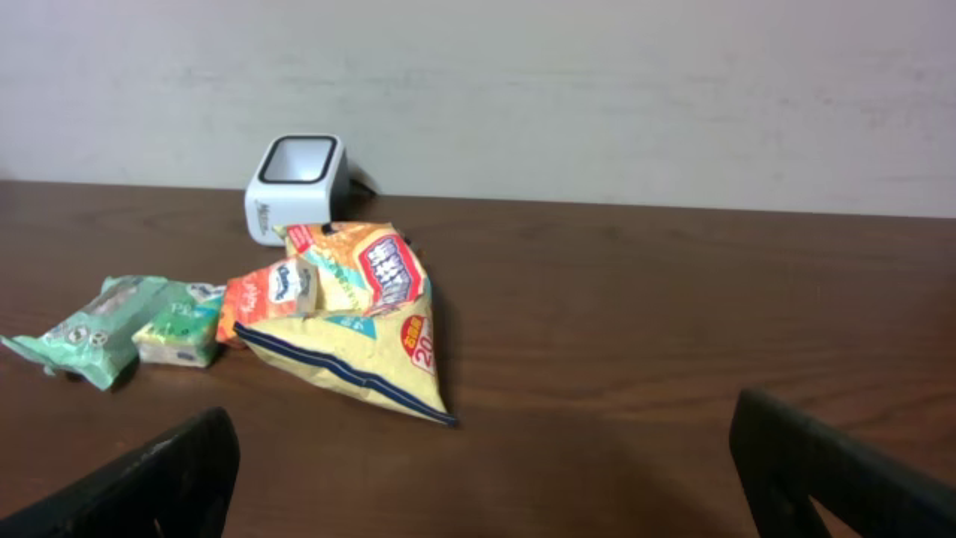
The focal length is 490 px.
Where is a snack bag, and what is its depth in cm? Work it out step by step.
Pixel: (277, 292)
Edge pixels: (220, 321), (315, 274)
Size in pixels = √((315 − 220)² + (321 − 274)²) = 106 px
Actual size ≈ 7.7 cm
Distance from the camera = focal length × actual size / size in pixels = 490 × 7.7 / 106 = 35.6 cm
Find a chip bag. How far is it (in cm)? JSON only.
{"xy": [356, 348], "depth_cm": 27.8}
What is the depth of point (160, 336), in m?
0.338
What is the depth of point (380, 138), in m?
0.588
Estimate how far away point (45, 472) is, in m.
0.279
